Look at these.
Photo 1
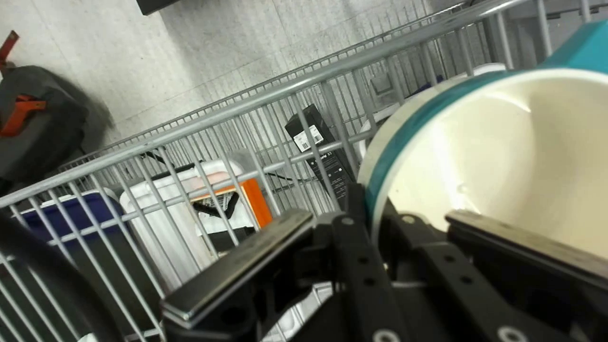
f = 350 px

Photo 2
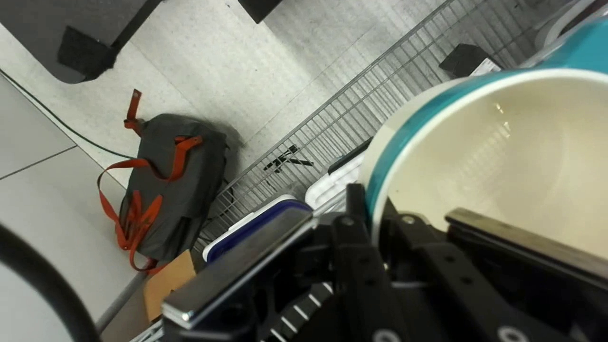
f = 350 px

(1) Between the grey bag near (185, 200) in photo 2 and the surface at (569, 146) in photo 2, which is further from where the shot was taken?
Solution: grey bag near (185, 200) in photo 2
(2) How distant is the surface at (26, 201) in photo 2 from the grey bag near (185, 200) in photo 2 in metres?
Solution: 0.424
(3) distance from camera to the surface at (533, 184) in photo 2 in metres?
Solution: 0.199
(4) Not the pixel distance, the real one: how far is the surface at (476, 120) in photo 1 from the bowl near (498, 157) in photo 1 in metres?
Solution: 0.029
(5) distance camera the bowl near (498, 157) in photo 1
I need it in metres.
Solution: 0.201
